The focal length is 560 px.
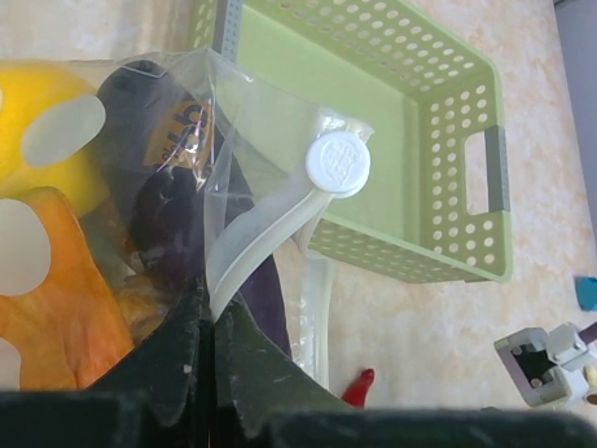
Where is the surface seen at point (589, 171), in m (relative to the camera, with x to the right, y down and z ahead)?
(0.417, -0.076, 0.883)

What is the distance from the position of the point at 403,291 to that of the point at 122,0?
0.34 metres

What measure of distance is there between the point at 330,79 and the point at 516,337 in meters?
0.27

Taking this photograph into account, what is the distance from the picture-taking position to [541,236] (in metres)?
0.72

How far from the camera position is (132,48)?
1.250 ft

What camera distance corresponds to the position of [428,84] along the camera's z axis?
570mm

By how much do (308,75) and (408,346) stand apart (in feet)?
0.83

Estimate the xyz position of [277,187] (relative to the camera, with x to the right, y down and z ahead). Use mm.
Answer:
(-6, -9, 143)

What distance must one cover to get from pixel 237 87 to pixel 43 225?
6.9 cm

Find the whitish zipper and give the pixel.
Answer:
(263, 237)

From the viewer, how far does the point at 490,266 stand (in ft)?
1.58

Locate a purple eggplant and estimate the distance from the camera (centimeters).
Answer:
[163,192], 15.2 centimeters

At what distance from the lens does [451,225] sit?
52.3cm

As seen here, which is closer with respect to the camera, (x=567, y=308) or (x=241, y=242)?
(x=241, y=242)

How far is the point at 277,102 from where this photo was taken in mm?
157

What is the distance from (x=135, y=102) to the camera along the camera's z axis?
16.5cm

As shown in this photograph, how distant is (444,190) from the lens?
1.775ft

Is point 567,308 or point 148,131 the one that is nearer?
point 148,131

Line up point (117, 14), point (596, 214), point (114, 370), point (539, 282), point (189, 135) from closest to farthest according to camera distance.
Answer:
point (114, 370) < point (189, 135) < point (117, 14) < point (539, 282) < point (596, 214)
